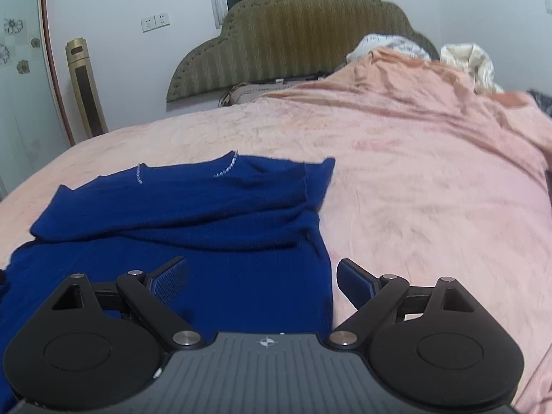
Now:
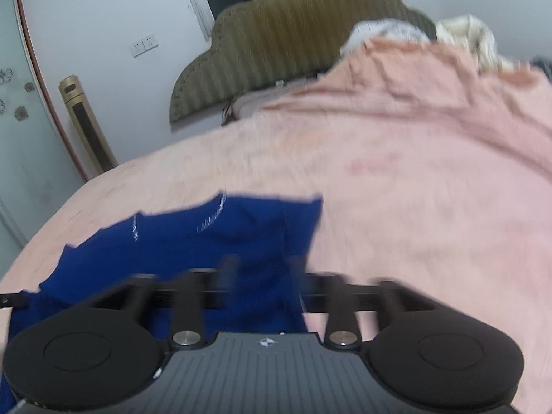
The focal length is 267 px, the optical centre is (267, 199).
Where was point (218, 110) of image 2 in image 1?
[215, 96]
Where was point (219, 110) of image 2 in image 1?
[216, 97]
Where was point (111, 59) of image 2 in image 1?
[121, 29]
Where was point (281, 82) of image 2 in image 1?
[281, 80]
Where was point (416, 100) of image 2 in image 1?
[415, 105]
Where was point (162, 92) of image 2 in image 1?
[165, 71]
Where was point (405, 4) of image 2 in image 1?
[411, 27]
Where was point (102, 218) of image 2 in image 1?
[99, 169]
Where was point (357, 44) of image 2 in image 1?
[364, 52]
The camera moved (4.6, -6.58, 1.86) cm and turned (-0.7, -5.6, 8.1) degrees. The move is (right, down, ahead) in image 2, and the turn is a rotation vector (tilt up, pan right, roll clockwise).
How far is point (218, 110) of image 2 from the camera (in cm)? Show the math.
Same point in image 1: (215, 96)
Lens distortion: too large to triangulate
Depth ≈ 158.0 cm
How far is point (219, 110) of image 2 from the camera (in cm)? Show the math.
Same point in image 1: (216, 97)
Lens distortion: too large to triangulate
Depth ≈ 158.1 cm
